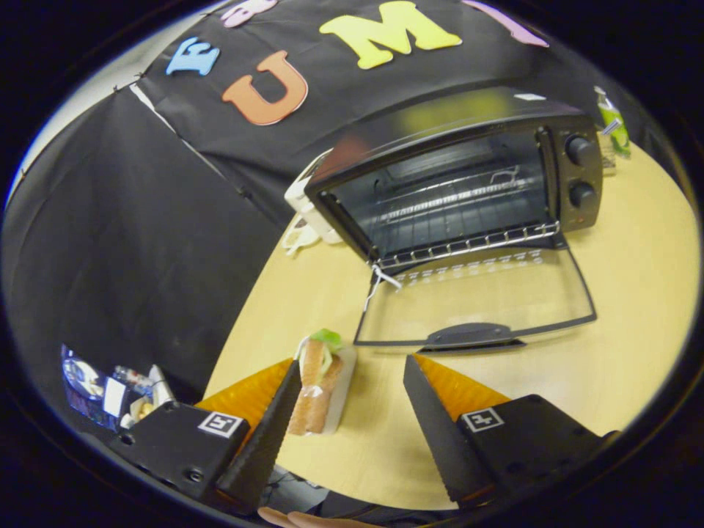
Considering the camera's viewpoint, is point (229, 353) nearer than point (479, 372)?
No

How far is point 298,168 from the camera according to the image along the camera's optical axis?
2.474 feet

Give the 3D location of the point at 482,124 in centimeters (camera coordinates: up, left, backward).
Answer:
(12.8, -10.2, -13.7)

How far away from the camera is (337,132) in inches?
24.55

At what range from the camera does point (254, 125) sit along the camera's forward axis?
0.65 meters

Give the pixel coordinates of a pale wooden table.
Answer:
[633,294]

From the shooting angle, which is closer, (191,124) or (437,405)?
(437,405)

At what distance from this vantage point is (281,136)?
2.197ft

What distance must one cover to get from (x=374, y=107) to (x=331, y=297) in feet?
1.95

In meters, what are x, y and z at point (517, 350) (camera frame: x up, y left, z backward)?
(-0.098, -0.166, -0.184)

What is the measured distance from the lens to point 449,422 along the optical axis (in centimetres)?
6.7

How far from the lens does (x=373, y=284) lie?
1.121 ft

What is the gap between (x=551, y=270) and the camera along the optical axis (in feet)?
0.68

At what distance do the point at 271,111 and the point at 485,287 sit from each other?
822mm

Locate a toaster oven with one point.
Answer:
(457, 183)

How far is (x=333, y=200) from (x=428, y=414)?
244 mm

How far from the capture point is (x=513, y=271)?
0.790 feet

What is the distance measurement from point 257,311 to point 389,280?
0.985ft

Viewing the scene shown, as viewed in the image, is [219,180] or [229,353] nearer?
[229,353]
